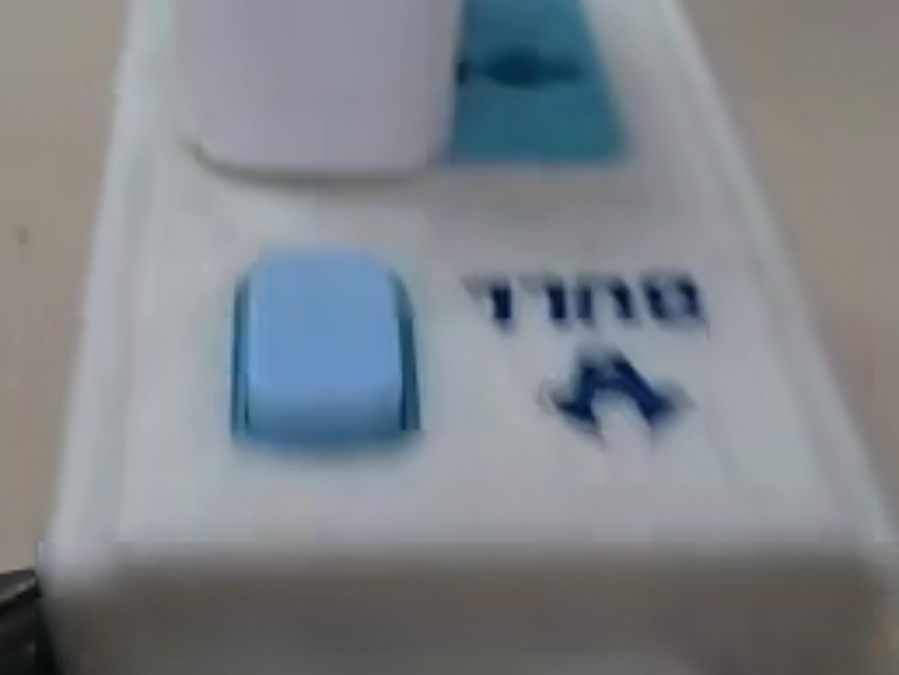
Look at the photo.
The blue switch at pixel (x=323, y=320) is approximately 1.1 cm in width.
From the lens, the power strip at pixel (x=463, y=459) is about 8.8 cm away.
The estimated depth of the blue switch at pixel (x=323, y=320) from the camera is 9.0 cm.
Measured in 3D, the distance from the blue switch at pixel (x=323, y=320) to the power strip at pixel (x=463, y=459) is 1.3 cm.
